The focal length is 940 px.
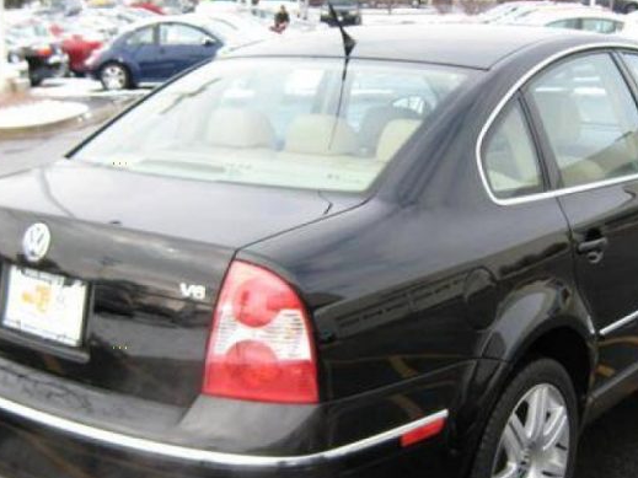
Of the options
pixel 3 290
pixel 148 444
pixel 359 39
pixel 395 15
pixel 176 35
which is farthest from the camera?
pixel 395 15

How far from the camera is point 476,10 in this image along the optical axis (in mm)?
47043

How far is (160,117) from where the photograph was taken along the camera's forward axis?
3.53 m

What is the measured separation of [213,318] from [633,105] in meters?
2.12

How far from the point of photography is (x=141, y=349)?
2376 millimetres

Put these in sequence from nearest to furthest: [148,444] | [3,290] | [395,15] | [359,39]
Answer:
[148,444]
[3,290]
[359,39]
[395,15]

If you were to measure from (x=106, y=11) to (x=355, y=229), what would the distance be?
4446cm

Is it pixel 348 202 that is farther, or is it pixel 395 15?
pixel 395 15

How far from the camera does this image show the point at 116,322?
2425 mm

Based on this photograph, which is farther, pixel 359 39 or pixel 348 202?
pixel 359 39

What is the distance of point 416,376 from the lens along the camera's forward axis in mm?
2405

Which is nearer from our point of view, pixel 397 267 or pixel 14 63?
pixel 397 267

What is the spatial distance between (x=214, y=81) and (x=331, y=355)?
5.56ft

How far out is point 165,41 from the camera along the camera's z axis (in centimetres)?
1970

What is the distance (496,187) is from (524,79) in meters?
0.48

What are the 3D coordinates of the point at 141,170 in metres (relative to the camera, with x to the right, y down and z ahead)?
(-0.56, -0.22, 3.04)

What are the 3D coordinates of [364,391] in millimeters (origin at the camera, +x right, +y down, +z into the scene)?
(112, 375, 2292)

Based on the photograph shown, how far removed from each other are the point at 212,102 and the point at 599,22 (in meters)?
18.6

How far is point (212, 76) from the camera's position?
3675 millimetres

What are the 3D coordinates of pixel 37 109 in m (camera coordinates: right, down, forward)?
(-4.73, -2.16, 16.14)

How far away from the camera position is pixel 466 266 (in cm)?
256

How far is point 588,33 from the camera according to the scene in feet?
12.0

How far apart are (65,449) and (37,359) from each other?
29 cm
